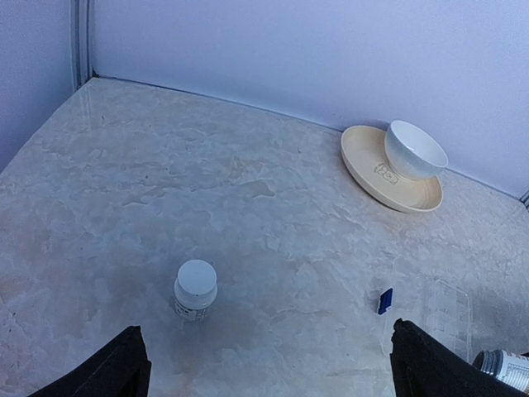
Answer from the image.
[request] How far ahead along the tool axis is the small white bottle from the TCP? Report lengths in metres.
[reply] 0.088
[request] How far should you strafe to line up with the small white bottle? Report lengths in metres. Positive means right.
[reply] -0.050
